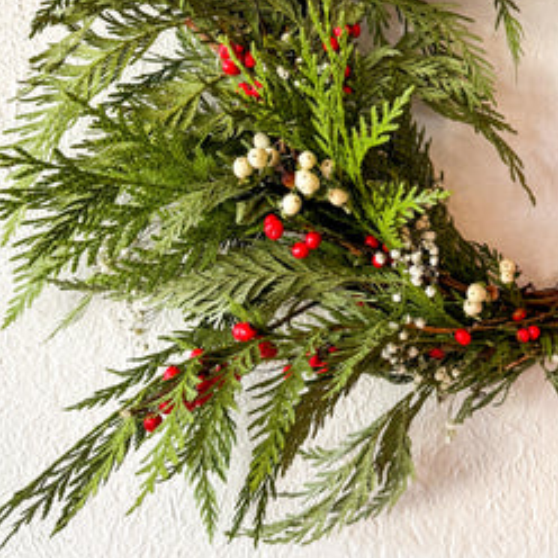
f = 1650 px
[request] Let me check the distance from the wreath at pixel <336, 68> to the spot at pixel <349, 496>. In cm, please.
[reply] 22.5 centimetres
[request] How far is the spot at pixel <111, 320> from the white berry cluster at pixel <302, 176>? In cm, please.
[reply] 14.7 centimetres
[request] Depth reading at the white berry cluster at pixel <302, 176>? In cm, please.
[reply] 79.5 centimetres
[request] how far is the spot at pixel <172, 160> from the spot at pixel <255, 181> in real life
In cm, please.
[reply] 5.0 centimetres
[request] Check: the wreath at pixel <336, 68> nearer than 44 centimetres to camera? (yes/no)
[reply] No
